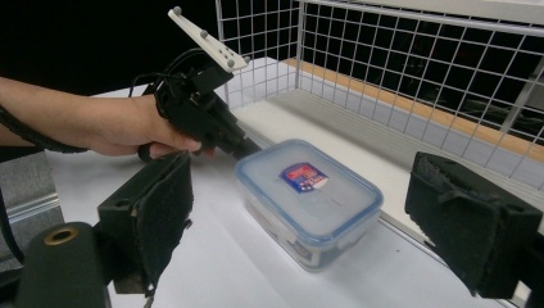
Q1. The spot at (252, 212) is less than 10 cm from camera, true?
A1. no

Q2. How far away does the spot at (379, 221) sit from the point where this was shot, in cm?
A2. 28.0 cm

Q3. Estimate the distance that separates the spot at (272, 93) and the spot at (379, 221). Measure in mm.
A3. 317 mm

